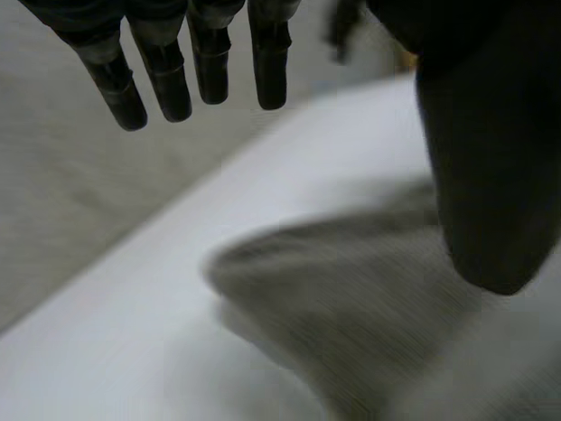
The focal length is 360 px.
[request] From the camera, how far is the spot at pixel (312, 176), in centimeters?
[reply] 52.9cm
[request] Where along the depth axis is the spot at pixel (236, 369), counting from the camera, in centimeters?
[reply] 28.6cm
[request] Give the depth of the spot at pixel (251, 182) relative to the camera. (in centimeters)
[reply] 63.6cm
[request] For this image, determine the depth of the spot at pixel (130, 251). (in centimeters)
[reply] 61.7cm
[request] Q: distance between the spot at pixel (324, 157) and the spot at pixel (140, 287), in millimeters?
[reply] 336mm
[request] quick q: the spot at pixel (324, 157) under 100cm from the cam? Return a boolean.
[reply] true
